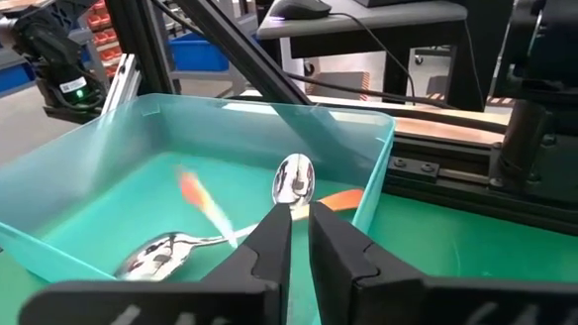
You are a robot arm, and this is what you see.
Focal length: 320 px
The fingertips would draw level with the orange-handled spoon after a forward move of 147 mm.
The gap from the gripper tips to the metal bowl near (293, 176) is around 137 mm.
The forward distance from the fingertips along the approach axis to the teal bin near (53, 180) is 147 mm.
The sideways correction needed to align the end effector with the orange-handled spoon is 62 mm to the left.
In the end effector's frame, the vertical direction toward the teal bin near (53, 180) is down.
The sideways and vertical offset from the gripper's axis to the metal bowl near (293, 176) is 11 mm to the right and 41 mm down.
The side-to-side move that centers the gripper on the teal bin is 186 mm to the left.
